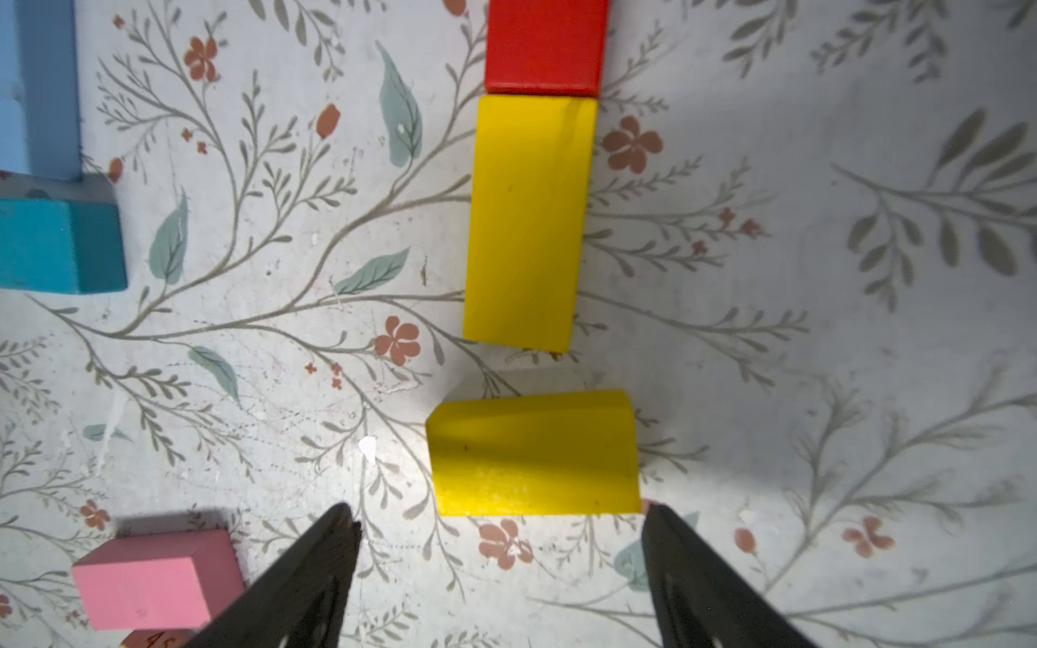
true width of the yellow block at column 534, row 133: 3.0 cm.
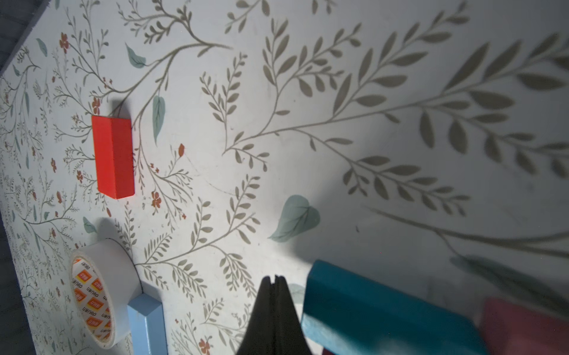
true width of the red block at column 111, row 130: 3.0 cm.
